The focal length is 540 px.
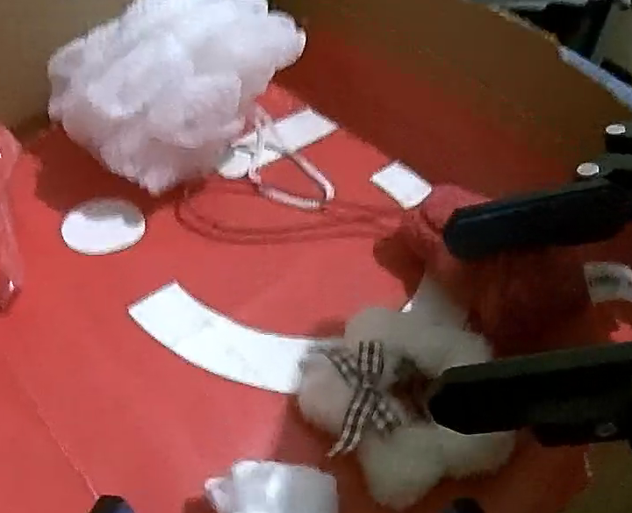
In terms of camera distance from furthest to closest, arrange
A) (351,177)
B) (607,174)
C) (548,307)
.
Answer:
(351,177)
(548,307)
(607,174)

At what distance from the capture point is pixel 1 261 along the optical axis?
146 mm

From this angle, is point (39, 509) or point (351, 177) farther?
point (351, 177)

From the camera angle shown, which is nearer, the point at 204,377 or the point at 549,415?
the point at 549,415

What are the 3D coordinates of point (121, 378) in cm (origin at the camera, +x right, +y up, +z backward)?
(-5.6, -3.4, -14.7)

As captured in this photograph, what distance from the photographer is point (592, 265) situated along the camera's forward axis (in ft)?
0.574

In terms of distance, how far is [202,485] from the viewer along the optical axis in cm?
12.8

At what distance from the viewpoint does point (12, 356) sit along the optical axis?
0.482 feet

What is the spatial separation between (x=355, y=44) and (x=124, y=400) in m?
0.203

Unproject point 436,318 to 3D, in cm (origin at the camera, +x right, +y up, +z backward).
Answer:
(4.1, -2.0, -17.8)

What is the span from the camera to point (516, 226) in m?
0.149

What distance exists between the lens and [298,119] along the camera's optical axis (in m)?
0.256

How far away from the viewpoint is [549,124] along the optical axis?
0.205 m

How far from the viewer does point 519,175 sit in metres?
0.219

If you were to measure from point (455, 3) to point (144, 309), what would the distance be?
17.6 cm

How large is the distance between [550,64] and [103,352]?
194 mm

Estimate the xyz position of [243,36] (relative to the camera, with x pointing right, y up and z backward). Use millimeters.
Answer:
(-24, 81, -184)

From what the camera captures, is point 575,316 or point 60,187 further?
point 60,187

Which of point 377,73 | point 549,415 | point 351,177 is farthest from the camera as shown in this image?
point 377,73

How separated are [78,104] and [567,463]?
199 millimetres

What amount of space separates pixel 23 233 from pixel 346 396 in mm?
134

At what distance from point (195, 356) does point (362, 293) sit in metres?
0.061

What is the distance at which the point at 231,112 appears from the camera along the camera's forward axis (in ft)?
0.623
